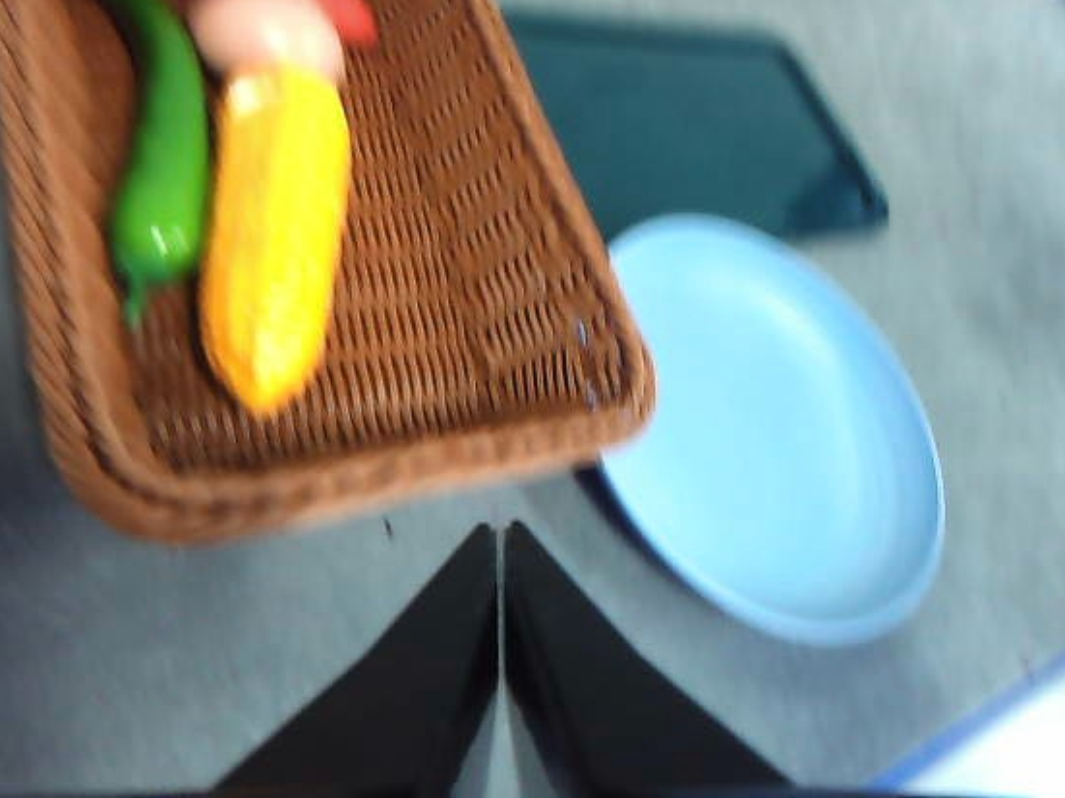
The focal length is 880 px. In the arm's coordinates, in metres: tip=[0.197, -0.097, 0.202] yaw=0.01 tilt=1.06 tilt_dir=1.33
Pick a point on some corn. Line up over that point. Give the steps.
Corn: pixel (271, 240)
Going straight down, the gripper lands at: (257, 789)
Offset right in the image ≈ -0.034 m
Offset up in the image ≈ 0.144 m
Image right, in the arm's axes = (cos(yaw), sin(yaw)) = (cos(0.01), sin(0.01)) = (1.000, 0.010)
Image up, in the arm's axes = (-sin(yaw), cos(yaw)) = (-0.010, 1.000)
Move = offset right × image right + offset up × image up = -0.034 × (1.000, 0.010) + 0.144 × (-0.010, 1.000) = (-0.035, 0.144) m
New position = tip + move = (0.197, -0.097) + (-0.035, 0.144) = (0.162, 0.047) m
Length of the move = √((-0.035)² + 0.144²) = 0.148 m
Lined up before the move (within 0.02 m)? 0.148 ≥ 0.02, so no
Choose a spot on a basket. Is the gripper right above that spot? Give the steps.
Basket: pixel (507, 257)
Going straight down, the gripper lands at: (257, 789)
Offset right in the image ≈ 0.060 m
Offset up in the image ≈ 0.190 m
Image right, in the arm's axes = (cos(yaw), sin(yaw)) = (cos(0.01), sin(0.01)) = (1.000, 0.010)
Image up, in the arm's axes = (-sin(yaw), cos(yaw)) = (-0.010, 1.000)
Move = offset right × image right + offset up × image up = 0.060 × (1.000, 0.010) + 0.190 × (-0.010, 1.000) = (0.058, 0.191) m
New position = tip + move = (0.197, -0.097) + (0.058, 0.191) = (0.255, 0.094) m
Length of the move = √(0.058² + 0.191²) = 0.200 m
Lined up (within 0.02 m)? 0.200 ≥ 0.02, so no
